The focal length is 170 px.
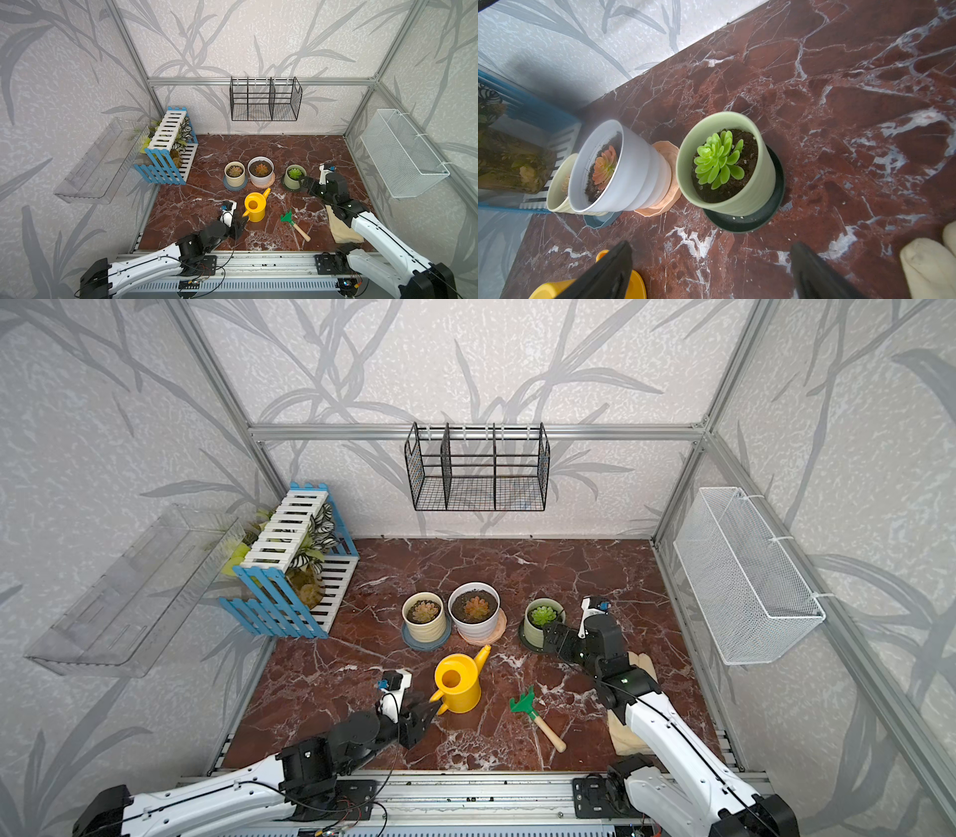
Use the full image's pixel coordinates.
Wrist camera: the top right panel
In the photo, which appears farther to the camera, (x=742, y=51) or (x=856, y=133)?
(x=742, y=51)

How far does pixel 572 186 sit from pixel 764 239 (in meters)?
0.294

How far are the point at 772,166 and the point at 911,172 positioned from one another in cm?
13.8

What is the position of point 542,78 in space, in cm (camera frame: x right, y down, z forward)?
(-61.4, -23.3, 57.8)

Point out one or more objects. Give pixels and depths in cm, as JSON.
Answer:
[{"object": "succulent", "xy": [717, 159], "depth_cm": 19.0}, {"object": "white pot", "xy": [635, 168], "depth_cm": 23.0}, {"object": "black saucer", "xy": [775, 206], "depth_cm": 21.6}]

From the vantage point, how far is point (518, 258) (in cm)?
48.2

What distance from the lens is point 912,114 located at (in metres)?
0.202

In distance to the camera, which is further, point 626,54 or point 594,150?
point 626,54

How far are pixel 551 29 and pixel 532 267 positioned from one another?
599mm

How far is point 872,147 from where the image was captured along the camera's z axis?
0.206 meters

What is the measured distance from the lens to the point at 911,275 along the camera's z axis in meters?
0.155

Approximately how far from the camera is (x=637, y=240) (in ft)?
1.014

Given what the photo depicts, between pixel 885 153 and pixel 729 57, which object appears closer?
pixel 885 153

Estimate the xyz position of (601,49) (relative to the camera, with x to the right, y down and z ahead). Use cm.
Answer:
(-34.8, -28.0, 50.4)

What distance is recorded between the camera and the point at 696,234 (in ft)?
0.863

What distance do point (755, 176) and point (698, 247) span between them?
0.531 ft

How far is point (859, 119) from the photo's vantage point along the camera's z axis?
222 millimetres

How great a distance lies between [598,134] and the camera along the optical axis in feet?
0.928
